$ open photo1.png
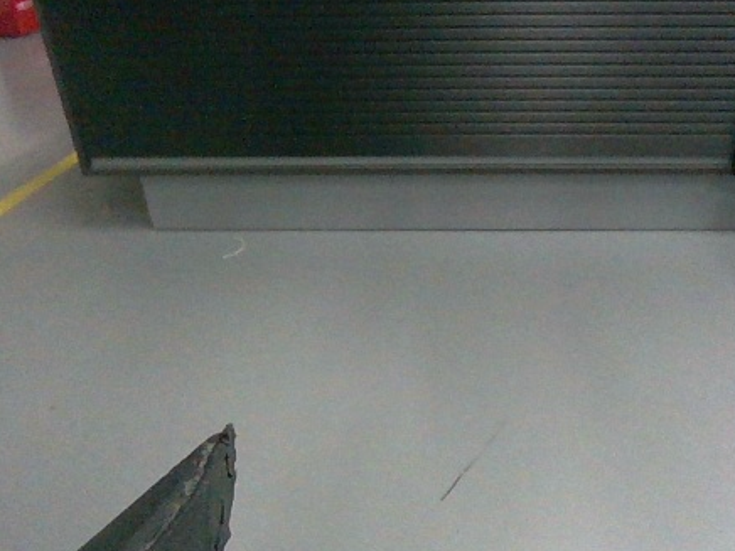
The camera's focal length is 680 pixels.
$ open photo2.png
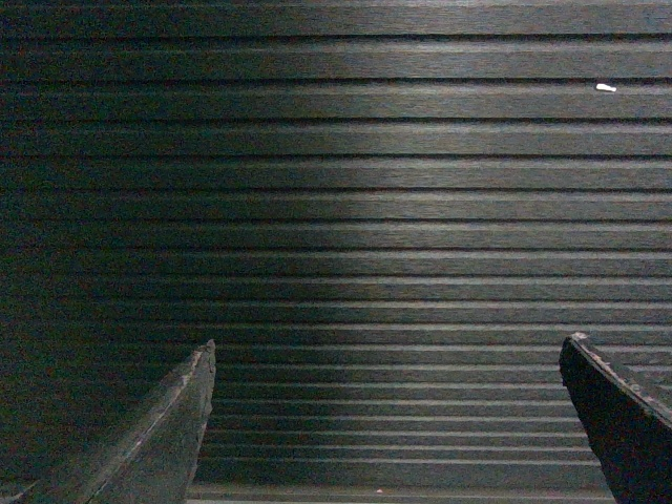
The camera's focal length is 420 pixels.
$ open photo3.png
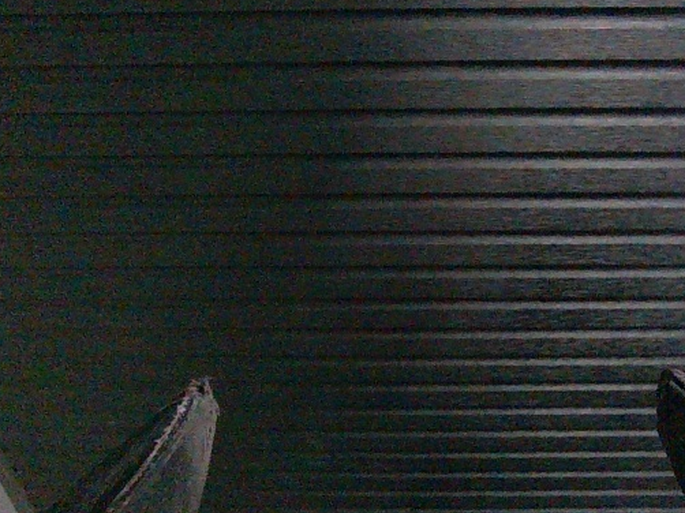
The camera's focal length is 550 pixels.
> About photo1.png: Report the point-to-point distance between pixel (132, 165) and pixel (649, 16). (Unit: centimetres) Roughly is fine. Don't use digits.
One hundred six centimetres.
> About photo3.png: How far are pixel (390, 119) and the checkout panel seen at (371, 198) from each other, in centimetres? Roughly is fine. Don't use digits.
Four centimetres.
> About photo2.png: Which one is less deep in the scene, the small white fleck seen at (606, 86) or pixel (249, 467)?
The small white fleck seen at (606, 86).
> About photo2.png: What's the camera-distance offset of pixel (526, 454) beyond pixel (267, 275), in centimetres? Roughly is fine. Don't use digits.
Nine centimetres.
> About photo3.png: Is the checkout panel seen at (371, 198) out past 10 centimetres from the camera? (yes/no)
Yes.
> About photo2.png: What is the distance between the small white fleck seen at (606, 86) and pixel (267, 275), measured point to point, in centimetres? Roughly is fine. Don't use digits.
Twenty-five centimetres.
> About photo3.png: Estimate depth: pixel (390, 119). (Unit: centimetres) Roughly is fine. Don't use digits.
Twenty-six centimetres.
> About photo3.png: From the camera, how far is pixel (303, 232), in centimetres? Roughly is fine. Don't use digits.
Thirty centimetres.
